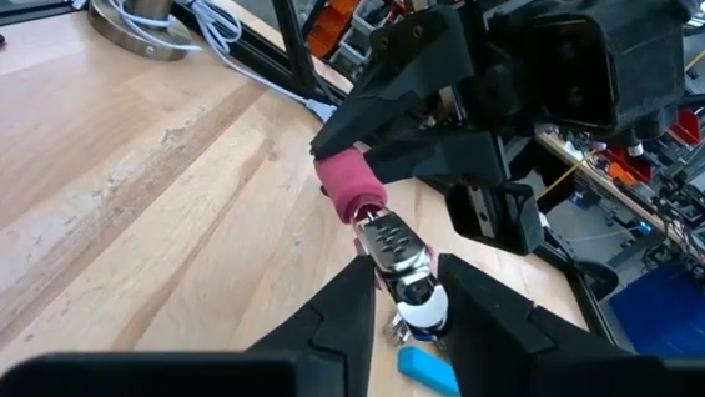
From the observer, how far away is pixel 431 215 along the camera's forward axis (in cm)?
53.2

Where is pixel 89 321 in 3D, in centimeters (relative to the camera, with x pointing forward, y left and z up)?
(21.8, 14.1, -6.6)

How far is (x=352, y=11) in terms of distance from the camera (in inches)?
95.88

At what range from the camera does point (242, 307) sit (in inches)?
10.93

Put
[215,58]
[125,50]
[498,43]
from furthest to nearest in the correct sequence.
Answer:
[215,58]
[125,50]
[498,43]

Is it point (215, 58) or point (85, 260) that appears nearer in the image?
point (85, 260)

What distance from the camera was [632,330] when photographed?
9.460 feet

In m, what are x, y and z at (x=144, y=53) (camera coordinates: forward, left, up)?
(0.423, 0.216, 0.151)

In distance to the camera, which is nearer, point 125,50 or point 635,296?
point 125,50

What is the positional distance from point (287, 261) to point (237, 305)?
0.065 m

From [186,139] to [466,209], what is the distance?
26.5 centimetres

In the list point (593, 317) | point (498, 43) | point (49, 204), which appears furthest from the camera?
point (593, 317)

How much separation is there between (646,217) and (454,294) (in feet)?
9.449

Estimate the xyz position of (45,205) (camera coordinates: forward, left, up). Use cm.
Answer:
(25.1, 18.9, -0.4)

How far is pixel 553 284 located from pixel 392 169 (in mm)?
523

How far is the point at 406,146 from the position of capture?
0.180 meters

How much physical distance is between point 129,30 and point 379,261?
428mm

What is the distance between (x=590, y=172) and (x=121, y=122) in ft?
8.131

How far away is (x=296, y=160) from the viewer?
447 millimetres

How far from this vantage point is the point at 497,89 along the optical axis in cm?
18.1

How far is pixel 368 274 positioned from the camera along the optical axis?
0.296ft

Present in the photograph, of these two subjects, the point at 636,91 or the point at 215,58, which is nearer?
the point at 636,91

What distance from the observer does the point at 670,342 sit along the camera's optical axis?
2.653 meters
